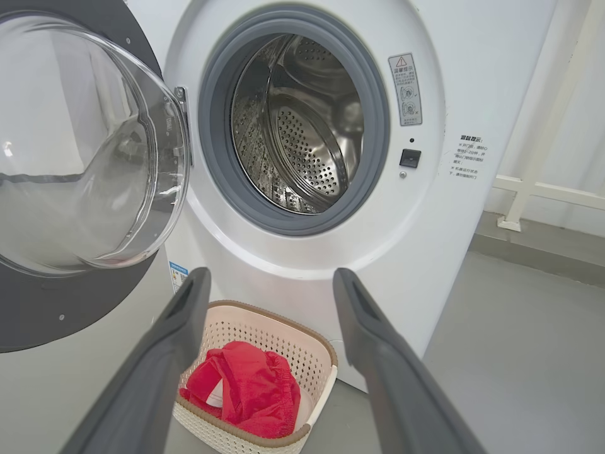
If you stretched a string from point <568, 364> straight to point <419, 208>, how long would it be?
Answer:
0.670 m
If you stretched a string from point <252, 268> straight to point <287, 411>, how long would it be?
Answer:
0.268 m
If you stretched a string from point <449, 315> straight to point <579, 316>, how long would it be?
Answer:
0.388 m
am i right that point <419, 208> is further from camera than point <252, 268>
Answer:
No
